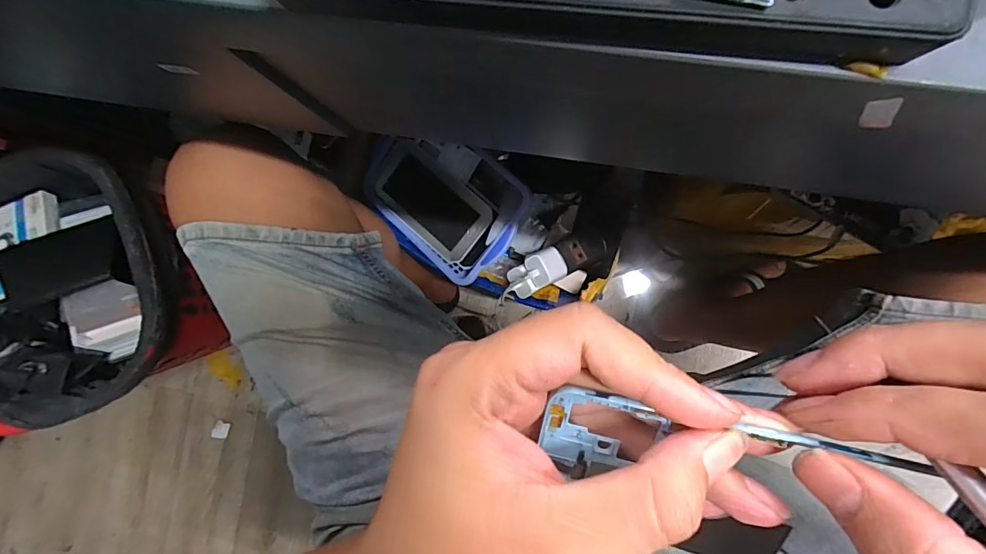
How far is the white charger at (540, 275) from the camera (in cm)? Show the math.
Edges: (505, 291), (564, 259)
Physical size ≈ 8.9 cm
Size in pixels = √((564 - 505)² + (291 - 259)²) = 67 px
Focal length ≈ 450 px
Depth = focal length × physical size / size in pixels = 450 × 8.9 / 67 = 59.8 cm
